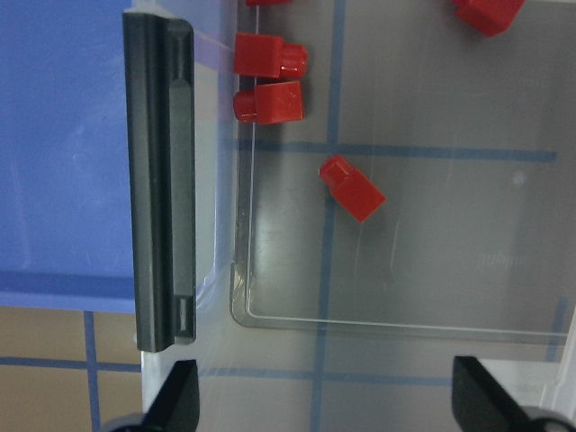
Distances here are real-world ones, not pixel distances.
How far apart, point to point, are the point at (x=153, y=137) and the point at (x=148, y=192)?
28 millimeters
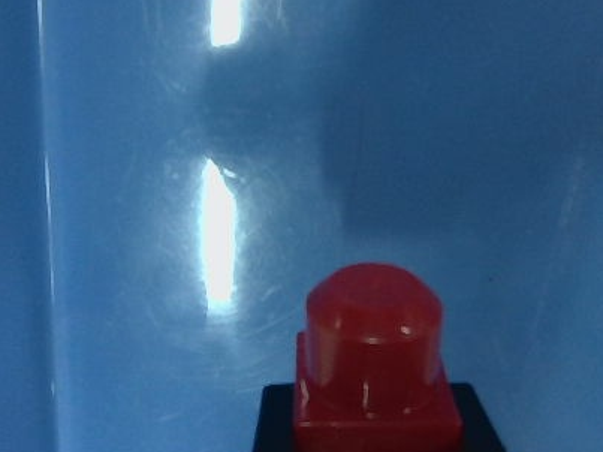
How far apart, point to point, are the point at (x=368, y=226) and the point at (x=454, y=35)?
61 millimeters
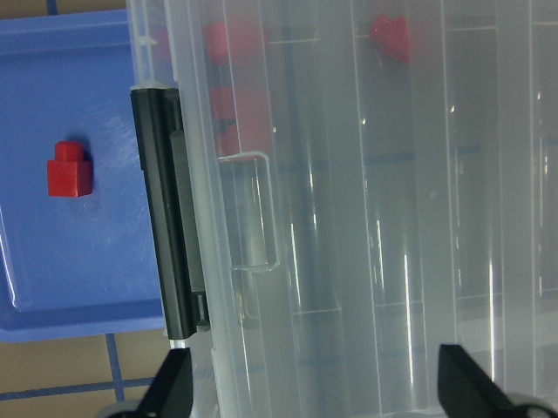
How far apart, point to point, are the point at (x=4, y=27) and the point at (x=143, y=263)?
270 millimeters
